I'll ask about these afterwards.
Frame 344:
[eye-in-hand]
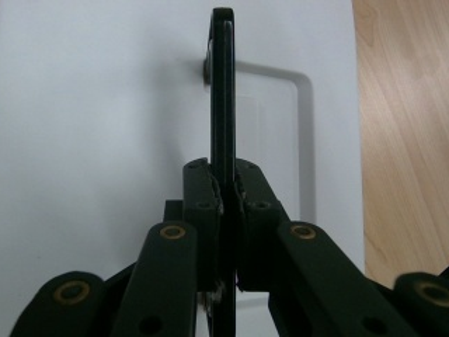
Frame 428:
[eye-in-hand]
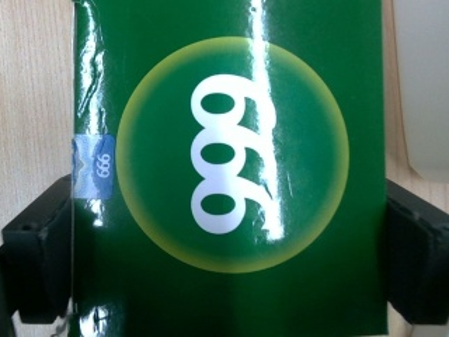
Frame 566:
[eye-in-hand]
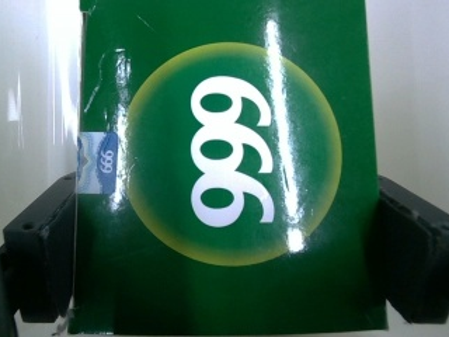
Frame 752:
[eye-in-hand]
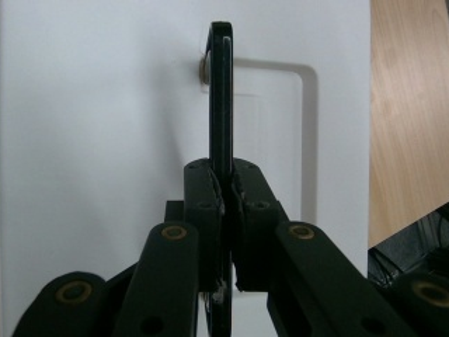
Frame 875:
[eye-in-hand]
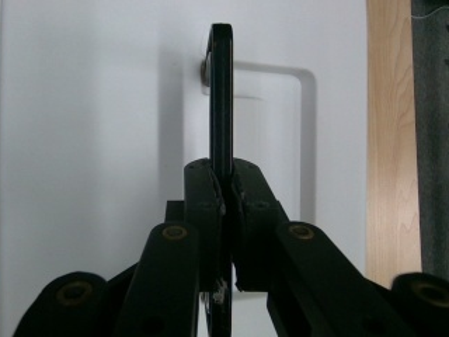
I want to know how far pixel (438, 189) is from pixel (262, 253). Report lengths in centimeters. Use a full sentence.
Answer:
The straight-line distance between pixel (438, 189) and pixel (262, 253) is 145.1 cm.
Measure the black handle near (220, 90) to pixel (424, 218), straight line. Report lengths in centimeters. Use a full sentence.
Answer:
The vector from the black handle near (220, 90) to pixel (424, 218) has a length of 140.3 cm.
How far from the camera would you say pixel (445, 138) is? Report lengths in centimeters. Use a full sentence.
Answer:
From where the picture was taken, pixel (445, 138) is about 128.6 cm away.
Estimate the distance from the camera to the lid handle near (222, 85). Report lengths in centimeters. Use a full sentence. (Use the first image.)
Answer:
The camera is separated from the lid handle near (222, 85) by 9.0 cm.
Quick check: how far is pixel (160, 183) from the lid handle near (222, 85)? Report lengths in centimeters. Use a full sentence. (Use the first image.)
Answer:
A straight line from pixel (160, 183) to the lid handle near (222, 85) would be 7.3 cm long.
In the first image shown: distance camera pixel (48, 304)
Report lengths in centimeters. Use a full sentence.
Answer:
The camera sees pixel (48, 304) at a depth of 5.1 cm.
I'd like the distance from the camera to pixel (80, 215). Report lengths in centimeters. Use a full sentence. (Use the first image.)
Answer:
As far as I can tell, pixel (80, 215) is 13.2 cm from the camera.
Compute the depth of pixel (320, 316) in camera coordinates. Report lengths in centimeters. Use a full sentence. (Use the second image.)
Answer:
As far as I can tell, pixel (320, 316) is 7.8 cm from the camera.
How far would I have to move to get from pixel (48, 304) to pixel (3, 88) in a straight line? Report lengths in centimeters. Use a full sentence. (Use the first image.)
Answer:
The real-world distance between pixel (48, 304) and pixel (3, 88) is approximately 11.2 cm.
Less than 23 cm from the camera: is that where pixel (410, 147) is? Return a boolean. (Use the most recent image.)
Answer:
False
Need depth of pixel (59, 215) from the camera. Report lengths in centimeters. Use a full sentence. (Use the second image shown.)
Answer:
Pixel (59, 215) has a depth from the camera of 6.7 cm.
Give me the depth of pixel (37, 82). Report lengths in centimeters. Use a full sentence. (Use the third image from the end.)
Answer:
In camera coordinates, pixel (37, 82) has a depth of 17.1 cm.
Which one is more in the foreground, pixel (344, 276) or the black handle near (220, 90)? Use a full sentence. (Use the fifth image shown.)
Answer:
Of the black handle near (220, 90) and pixel (344, 276), the one nearer the lens is pixel (344, 276).
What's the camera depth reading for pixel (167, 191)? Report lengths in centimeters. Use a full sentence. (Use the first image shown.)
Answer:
The distance between the lens and pixel (167, 191) is 14.8 cm.
